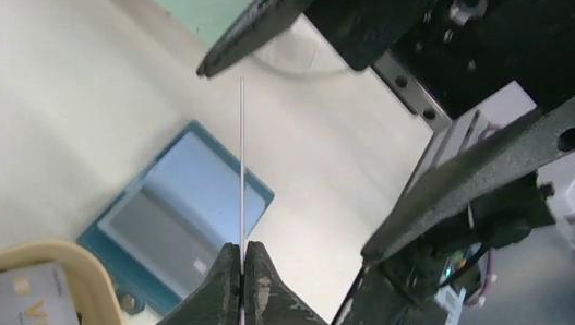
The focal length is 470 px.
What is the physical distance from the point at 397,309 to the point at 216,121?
262mm

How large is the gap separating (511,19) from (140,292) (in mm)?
277

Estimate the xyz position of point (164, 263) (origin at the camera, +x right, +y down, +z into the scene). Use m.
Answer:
(-0.092, 0.075, 0.342)

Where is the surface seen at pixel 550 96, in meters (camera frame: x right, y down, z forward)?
(0.102, -0.025, 0.193)

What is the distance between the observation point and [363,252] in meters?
0.175

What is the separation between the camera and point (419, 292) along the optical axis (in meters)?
0.501

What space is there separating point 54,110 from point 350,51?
250mm

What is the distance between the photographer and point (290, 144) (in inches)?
19.65

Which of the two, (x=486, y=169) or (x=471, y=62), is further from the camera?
(x=471, y=62)

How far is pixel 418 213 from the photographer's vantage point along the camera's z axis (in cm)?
17.2

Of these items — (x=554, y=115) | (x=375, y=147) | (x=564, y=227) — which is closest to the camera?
(x=554, y=115)

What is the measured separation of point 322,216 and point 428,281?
0.468 feet

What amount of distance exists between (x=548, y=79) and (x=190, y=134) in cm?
28.9

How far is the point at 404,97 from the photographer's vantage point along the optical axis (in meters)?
0.227

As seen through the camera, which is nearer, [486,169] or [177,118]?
[486,169]

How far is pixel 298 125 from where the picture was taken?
0.518m

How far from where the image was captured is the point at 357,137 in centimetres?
57.2

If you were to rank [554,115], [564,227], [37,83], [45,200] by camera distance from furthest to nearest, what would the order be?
[564,227] > [37,83] > [45,200] > [554,115]

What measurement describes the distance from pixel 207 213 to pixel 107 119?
0.114 m

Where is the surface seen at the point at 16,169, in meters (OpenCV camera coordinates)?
(-0.193, 0.005, 0.320)

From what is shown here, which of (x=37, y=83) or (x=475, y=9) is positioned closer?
(x=475, y=9)

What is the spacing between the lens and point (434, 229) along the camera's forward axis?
0.524 m

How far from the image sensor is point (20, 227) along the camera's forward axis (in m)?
0.304
